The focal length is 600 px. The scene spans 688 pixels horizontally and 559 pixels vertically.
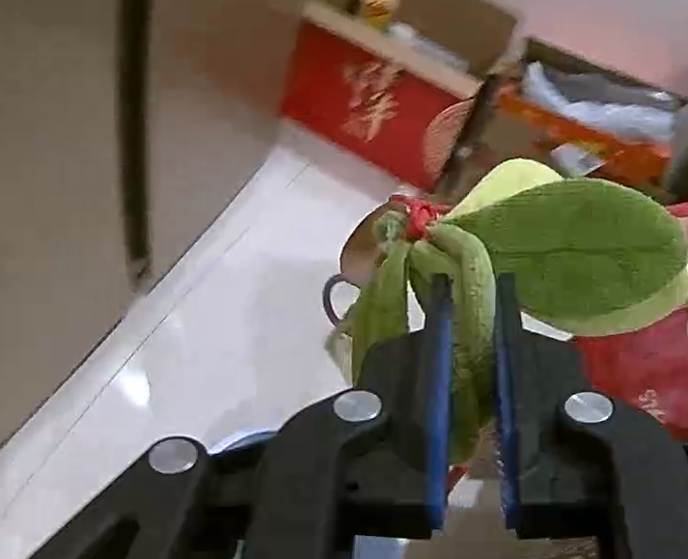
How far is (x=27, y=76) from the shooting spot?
1.608 feet

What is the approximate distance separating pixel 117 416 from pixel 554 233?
89.6 cm

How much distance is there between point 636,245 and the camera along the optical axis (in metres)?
0.125

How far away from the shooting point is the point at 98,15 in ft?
1.742

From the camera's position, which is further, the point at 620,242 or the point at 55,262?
the point at 55,262

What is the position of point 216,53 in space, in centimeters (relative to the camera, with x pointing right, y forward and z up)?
(-19.3, 80.1, 31.2)

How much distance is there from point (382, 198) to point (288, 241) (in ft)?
0.836

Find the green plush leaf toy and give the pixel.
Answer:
(566, 252)

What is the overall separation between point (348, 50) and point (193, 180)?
448 millimetres

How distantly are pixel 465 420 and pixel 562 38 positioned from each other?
4.142 ft

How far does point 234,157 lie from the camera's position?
108.3 centimetres

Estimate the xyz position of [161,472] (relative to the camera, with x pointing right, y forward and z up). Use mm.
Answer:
(-26, 78, -28)

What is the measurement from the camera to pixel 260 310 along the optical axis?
3.519ft

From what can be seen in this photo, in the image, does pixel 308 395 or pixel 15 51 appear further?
pixel 308 395

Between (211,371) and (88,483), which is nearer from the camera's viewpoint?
(88,483)

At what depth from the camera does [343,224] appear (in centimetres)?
123.6

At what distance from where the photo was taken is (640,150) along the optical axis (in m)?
0.990

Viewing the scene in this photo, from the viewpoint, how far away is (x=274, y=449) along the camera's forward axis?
8.1cm
